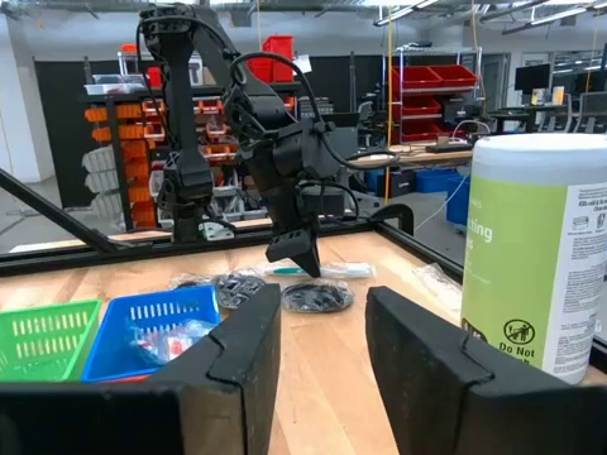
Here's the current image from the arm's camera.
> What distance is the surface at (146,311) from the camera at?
0.439 m
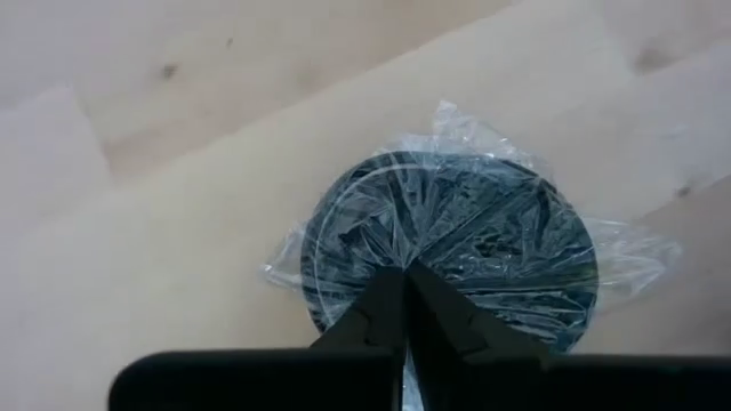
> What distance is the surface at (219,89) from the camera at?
0.144 m
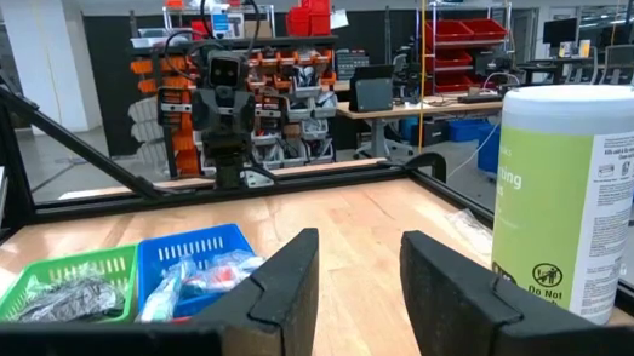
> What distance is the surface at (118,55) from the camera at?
3.465 m
